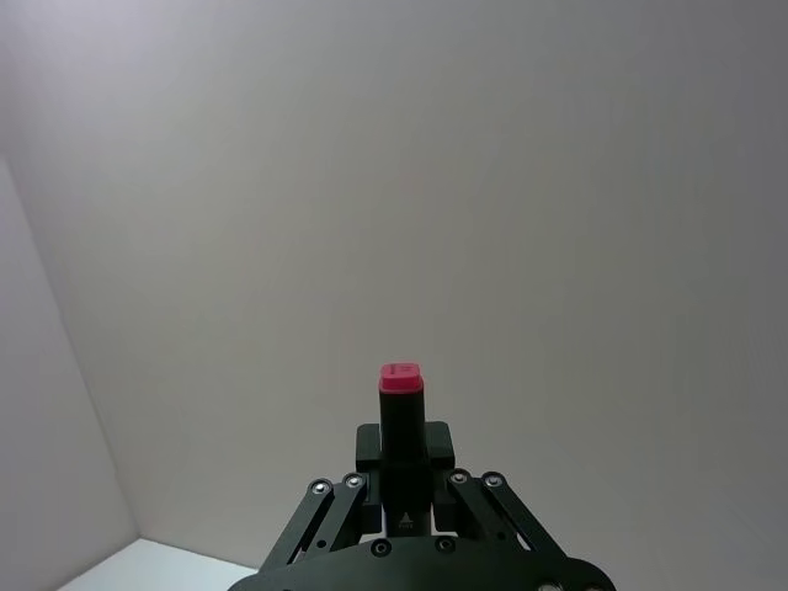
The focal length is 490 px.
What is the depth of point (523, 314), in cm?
31.8
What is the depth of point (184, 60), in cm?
44.7
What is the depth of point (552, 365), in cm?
31.5
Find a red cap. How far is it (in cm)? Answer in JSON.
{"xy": [400, 378], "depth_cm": 15.0}
